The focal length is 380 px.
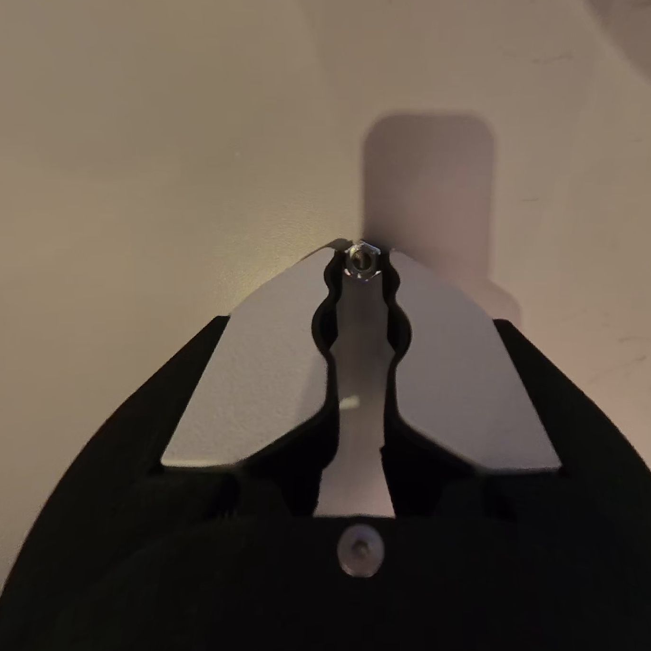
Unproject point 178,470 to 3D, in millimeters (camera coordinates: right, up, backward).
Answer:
(-23, -23, -67)

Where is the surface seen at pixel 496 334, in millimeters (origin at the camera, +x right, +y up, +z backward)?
(40, -2, -87)

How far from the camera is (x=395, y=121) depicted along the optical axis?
131mm

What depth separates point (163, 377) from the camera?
8.3 centimetres

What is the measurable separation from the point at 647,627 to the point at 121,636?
0.190ft

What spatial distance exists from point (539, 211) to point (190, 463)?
5.47 inches

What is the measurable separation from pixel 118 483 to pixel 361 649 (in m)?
0.04

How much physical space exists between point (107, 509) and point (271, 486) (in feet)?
0.08

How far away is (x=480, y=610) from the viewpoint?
0.05 metres

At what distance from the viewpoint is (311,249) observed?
5.68 inches

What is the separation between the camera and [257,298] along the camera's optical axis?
0.10 metres

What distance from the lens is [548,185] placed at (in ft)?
0.43

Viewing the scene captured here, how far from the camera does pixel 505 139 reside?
0.424 feet

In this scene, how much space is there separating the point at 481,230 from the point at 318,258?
0.07 m

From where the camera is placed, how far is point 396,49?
0.411ft

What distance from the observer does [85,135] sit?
14.1 cm

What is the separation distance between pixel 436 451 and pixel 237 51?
0.14 meters

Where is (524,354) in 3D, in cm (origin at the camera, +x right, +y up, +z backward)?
(4.4, -0.6, -8.1)
